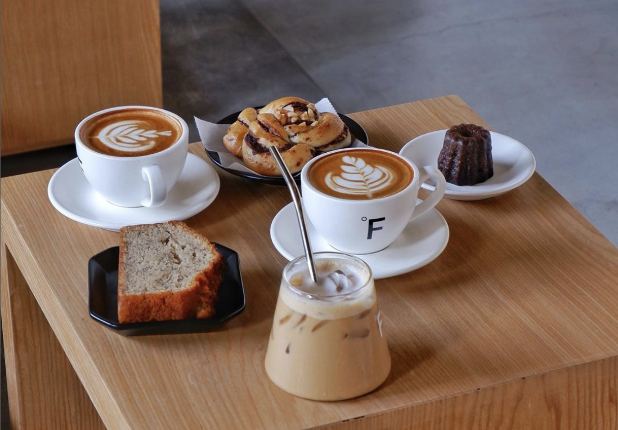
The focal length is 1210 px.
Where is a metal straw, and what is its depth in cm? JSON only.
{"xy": [298, 210], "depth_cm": 94.1}
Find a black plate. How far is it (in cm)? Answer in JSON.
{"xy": [279, 179], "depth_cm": 115.4}
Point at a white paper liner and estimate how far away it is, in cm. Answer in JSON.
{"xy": [232, 160], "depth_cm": 119.6}
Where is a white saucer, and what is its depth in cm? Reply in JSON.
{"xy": [382, 261], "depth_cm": 104.9}
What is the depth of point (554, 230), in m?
1.116
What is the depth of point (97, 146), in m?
1.108
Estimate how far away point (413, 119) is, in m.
1.314
